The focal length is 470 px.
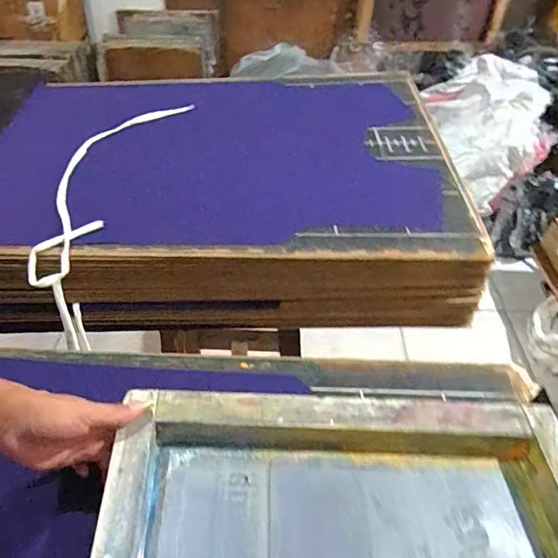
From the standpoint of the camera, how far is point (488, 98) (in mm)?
1718

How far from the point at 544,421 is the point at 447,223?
310 mm

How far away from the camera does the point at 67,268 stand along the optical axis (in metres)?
0.628

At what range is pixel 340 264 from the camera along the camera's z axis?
2.161ft

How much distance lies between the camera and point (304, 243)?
66.5cm

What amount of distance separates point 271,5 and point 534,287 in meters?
1.741

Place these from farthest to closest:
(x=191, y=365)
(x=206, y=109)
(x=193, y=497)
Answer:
(x=206, y=109) > (x=191, y=365) > (x=193, y=497)

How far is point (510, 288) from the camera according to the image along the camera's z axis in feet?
6.824

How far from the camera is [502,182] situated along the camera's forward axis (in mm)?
1808

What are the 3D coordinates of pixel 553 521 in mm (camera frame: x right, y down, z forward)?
(265, 236, 469)

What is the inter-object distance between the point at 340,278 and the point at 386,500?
0.298 meters

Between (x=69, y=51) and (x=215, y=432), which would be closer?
(x=215, y=432)

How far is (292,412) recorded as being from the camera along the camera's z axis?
1.670ft

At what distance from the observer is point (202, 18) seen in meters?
2.352

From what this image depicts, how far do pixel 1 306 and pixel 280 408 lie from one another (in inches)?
17.84

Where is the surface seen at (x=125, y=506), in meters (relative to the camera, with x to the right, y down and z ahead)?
(-0.144, 0.213, 0.423)

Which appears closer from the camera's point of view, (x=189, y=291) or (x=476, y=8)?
(x=189, y=291)

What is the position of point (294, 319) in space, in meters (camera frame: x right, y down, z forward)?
(0.022, 0.063, 0.722)

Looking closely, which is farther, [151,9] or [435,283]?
[151,9]

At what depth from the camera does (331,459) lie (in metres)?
0.513

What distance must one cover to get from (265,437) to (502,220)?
72.36 inches

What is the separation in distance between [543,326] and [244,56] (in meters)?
1.754

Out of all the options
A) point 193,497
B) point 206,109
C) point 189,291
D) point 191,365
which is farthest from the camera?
point 206,109
